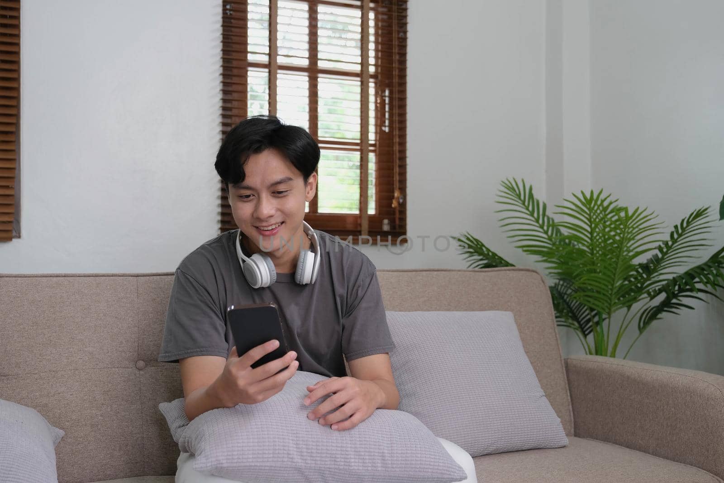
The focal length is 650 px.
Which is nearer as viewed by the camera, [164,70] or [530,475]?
[530,475]

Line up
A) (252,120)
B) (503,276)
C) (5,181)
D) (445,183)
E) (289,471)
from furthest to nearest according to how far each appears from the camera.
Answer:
(445,183), (5,181), (503,276), (252,120), (289,471)

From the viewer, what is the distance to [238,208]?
142cm

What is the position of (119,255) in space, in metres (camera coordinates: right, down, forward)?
(-1.01, 0.06, 2.68)

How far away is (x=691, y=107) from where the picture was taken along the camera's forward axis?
2.61 m

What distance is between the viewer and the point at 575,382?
195cm

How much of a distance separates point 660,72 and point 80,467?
261 centimetres

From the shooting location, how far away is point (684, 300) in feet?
8.60

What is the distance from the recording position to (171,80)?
276 centimetres

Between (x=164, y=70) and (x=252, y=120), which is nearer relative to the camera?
(x=252, y=120)

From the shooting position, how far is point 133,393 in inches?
61.2

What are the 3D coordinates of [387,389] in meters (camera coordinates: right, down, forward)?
(0.05, 0.32, 1.39)

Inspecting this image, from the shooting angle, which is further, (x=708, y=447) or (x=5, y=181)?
(x=5, y=181)

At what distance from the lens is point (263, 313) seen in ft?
3.14

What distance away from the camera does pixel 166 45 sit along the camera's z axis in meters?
2.76

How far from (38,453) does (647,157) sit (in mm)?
2565

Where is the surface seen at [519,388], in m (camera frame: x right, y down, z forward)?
(0.41, 0.39, 1.70)

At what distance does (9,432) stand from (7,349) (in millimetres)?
378

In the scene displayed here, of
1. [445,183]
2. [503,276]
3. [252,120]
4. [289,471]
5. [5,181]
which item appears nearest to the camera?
[289,471]

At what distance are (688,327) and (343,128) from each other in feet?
5.63

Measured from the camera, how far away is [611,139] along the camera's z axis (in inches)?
120

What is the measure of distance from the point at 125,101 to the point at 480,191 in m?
1.70

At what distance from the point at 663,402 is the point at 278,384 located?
113 centimetres
